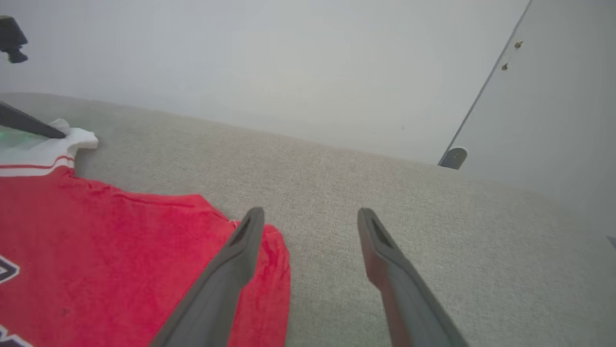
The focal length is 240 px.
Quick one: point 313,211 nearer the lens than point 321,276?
No
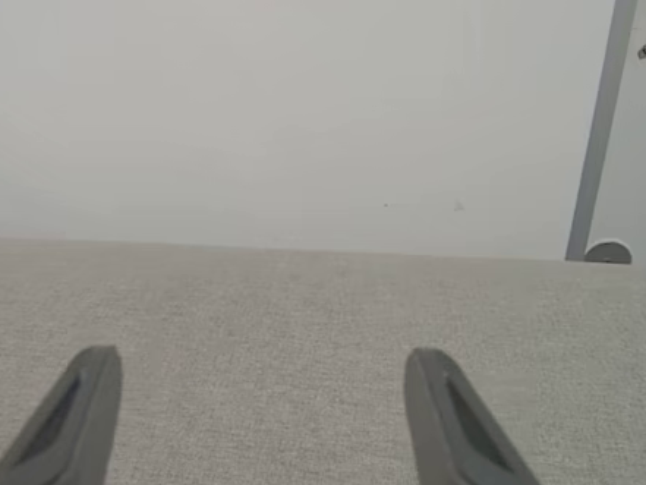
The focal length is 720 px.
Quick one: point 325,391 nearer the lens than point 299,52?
Yes
